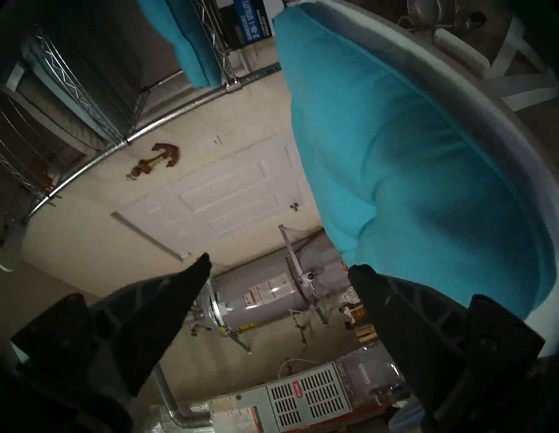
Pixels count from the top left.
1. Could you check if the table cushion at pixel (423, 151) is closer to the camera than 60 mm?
No
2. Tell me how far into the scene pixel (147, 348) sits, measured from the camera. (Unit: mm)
Its depth is about 61 mm.
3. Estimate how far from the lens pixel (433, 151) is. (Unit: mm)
131 mm.
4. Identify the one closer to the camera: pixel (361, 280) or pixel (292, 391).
Pixel (361, 280) is the nearer one.
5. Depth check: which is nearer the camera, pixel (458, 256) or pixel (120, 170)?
Pixel (458, 256) sits closer.
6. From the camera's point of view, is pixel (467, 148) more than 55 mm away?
Yes
